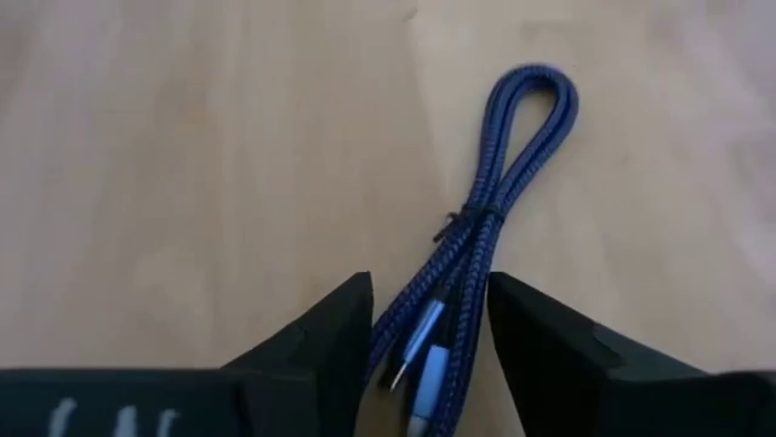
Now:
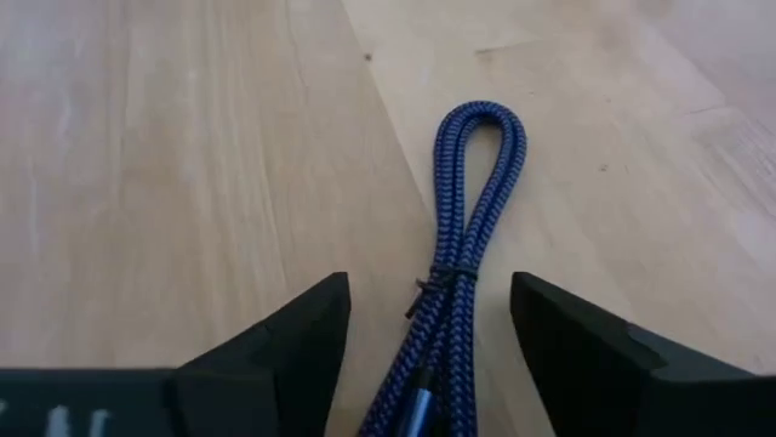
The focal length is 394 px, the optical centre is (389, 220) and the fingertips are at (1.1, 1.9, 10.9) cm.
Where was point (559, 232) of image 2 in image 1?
[571, 219]
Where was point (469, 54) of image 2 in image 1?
[514, 25]
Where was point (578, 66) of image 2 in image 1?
[625, 55]
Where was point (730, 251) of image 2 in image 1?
[734, 262]
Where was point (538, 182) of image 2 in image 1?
[560, 170]
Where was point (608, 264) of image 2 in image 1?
[606, 258]
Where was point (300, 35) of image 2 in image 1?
out of view
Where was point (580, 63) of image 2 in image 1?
[628, 54]
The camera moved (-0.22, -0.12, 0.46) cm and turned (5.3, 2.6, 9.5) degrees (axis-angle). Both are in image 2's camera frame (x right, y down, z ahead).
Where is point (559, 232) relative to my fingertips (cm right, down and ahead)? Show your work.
In image 1: (571, 219)
Lens distortion: small
Corrected for the turn = (571, 219) rotated by (-5.3, -2.6, -9.5) degrees = (550, 227)
Parallax in x = 550 - 559 = -9 px, too small to triangulate
Depth by eye ≈ 12.3 cm
Right of the camera = (x - centre x) × depth / focal length = (559 - 389) × 12.3 / 394 = 5.3 cm
Down from the camera = (y - centre y) × depth / focal length = (232 - 220) × 12.3 / 394 = 0.4 cm
From the fingertips = (right, down, depth) - fingertips = (5.3, 0.4, 12.3) - (1.1, 1.9, 10.9) = (4.2, -1.5, 1.4) cm
Is that point where the fingertips would close? no
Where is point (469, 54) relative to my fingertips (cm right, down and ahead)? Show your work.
In image 1: (514, 25)
Lens distortion: small
Corrected for the turn = (514, 25) rotated by (-5.3, -2.6, -9.5) degrees = (461, 55)
Parallax in x = 461 - 469 = -8 px, too small to triangulate
Depth by eye ≈ 16.6 cm
Right of the camera = (x - centre x) × depth / focal length = (469 - 389) × 16.6 / 394 = 3.4 cm
Down from the camera = (y - centre y) × depth / focal length = (54 - 220) × 16.6 / 394 = -7.0 cm
From the fingertips = (right, down, depth) - fingertips = (3.4, -7.0, 16.6) - (1.1, 1.9, 10.9) = (2.3, -8.9, 5.7) cm
Is that point where the fingertips would close? no
